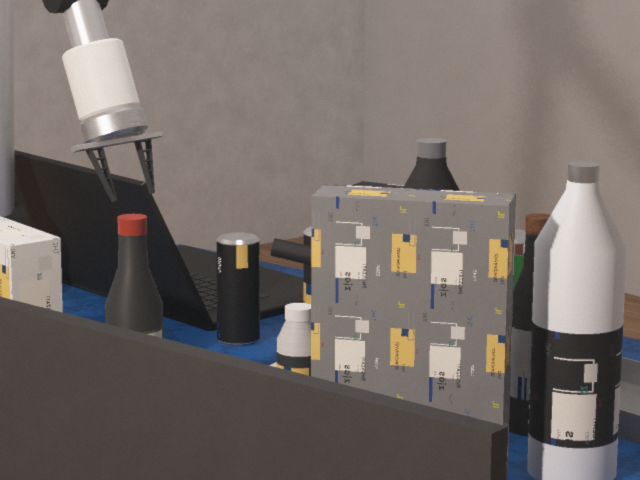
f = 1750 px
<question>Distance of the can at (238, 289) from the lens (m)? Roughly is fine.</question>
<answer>Approx. 2.1 m</answer>
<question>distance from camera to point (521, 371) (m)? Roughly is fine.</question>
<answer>Approx. 1.8 m</answer>
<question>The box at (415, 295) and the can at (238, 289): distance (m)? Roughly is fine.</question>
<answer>Approx. 0.5 m</answer>
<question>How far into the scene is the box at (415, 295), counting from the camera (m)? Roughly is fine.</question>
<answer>Approx. 1.7 m</answer>
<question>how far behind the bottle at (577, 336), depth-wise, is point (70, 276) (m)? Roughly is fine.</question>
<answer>Approx. 0.8 m</answer>
